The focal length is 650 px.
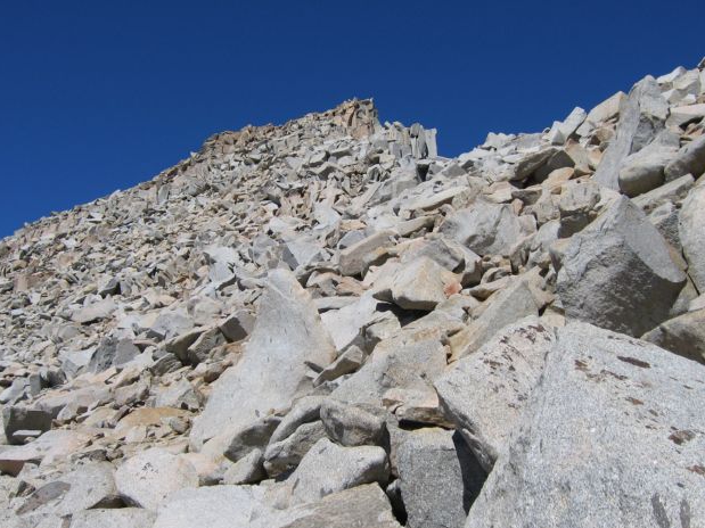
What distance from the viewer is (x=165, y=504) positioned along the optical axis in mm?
4694

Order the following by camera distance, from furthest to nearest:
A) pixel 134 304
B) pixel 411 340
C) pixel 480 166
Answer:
pixel 134 304, pixel 480 166, pixel 411 340

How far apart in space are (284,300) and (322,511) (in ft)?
13.2

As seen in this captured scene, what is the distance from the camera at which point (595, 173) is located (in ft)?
29.2

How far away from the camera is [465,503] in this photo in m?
3.11

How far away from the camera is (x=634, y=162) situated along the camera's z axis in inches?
270

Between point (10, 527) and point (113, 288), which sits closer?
point (10, 527)

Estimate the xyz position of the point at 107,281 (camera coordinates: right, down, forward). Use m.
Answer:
(-6.89, 0.49, 18.63)

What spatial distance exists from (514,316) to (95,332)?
12.1 m

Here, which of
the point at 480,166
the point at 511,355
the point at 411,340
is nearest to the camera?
the point at 511,355

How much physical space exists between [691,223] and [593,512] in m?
3.68

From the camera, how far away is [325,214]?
15225 mm

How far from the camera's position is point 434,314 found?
6.21 m

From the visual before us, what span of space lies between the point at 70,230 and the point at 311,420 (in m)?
27.2

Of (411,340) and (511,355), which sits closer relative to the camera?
(511,355)

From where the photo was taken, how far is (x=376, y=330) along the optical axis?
6.37 meters

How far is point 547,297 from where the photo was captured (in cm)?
532

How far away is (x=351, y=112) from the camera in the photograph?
92.0 ft

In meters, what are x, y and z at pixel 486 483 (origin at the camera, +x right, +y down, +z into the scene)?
(0.52, 0.85, 2.52)

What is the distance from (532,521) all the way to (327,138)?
24700 mm

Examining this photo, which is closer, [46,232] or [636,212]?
[636,212]

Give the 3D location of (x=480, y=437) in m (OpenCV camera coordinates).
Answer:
(0.56, 0.77, 2.87)

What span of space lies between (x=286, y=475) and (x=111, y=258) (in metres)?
19.0
